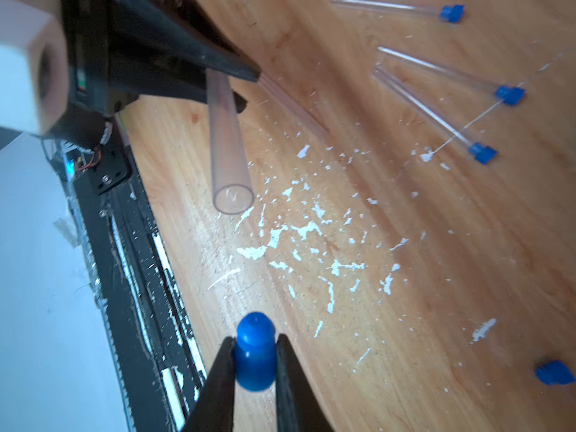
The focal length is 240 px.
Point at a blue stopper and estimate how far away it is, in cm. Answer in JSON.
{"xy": [255, 351], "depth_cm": 8.2}
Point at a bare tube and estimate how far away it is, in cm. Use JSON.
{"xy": [292, 105], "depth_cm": 33.3}
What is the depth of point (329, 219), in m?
0.294
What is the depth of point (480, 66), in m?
0.280
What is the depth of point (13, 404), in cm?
36.7
